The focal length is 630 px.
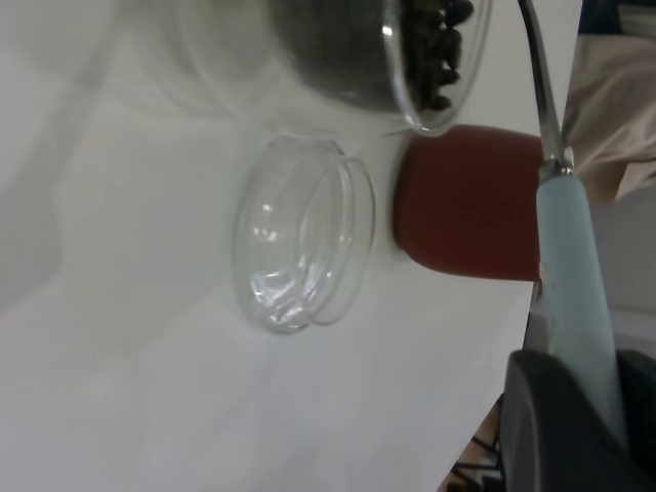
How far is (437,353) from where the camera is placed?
0.524 metres

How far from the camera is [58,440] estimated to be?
18.8cm

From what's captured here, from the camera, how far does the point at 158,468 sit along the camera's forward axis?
0.760 feet

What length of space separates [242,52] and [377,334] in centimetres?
22.0

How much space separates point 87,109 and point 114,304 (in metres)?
0.060

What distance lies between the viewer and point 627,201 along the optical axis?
5.282 ft

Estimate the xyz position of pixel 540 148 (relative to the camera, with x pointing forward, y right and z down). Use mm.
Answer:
(349, 114, -58)

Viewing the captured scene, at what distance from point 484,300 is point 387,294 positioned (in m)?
0.274

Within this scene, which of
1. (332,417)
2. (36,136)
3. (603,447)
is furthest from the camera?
(332,417)

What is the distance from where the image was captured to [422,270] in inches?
17.61

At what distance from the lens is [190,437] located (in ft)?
0.803

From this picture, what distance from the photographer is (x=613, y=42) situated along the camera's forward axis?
1.132m

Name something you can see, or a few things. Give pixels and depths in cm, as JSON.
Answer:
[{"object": "red cup", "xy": [466, 200], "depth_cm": 34.6}, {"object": "spoon", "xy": [574, 256], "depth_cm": 12.1}]

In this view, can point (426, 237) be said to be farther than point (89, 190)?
Yes

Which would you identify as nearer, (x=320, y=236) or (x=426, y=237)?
(x=320, y=236)

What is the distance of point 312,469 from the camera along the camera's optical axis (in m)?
0.350

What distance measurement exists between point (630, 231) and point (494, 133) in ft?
4.646

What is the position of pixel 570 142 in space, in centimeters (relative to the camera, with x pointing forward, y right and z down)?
(113.7, 42.3, -19.9)
